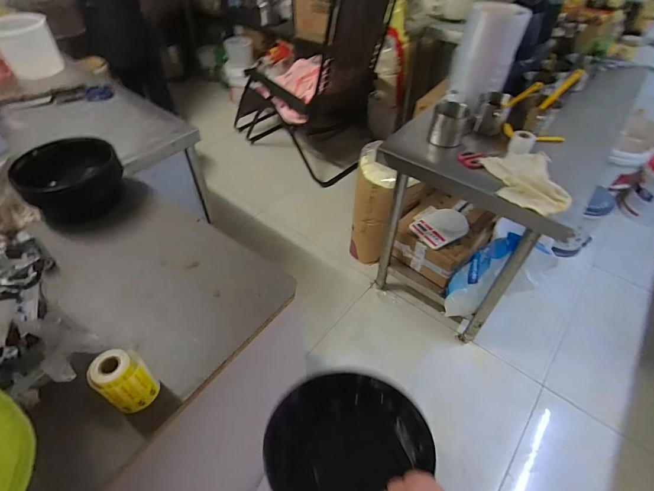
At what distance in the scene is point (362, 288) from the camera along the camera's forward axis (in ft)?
5.70

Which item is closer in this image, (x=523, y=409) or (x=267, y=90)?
(x=523, y=409)

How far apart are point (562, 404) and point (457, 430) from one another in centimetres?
42.3

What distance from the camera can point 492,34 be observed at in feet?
3.74

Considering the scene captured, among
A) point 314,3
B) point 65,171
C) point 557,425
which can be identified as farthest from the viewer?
point 314,3

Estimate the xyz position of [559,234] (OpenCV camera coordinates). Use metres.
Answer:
(0.609, -0.029, 0.945)

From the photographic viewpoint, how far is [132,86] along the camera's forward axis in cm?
242.5

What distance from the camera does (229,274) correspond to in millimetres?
778

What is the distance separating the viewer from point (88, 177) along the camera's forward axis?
91.7 centimetres

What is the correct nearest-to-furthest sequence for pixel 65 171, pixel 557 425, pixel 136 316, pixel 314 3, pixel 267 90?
pixel 136 316 < pixel 65 171 < pixel 557 425 < pixel 267 90 < pixel 314 3

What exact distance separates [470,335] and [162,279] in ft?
4.09

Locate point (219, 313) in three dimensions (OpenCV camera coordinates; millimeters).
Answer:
(-214, 136, 720)

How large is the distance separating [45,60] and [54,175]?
0.95 metres

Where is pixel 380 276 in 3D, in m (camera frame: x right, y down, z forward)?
(0.251, 0.146, 1.694)

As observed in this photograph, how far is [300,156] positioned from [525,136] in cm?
136.5

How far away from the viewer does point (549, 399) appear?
1395 millimetres

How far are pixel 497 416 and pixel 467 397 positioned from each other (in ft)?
0.42

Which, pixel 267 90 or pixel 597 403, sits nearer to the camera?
pixel 597 403

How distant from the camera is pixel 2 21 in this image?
1.36 m

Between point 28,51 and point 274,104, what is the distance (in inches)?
44.24

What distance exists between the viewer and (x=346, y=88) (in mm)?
2174

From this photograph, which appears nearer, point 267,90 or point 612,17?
point 612,17

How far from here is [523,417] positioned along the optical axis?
54.55 inches
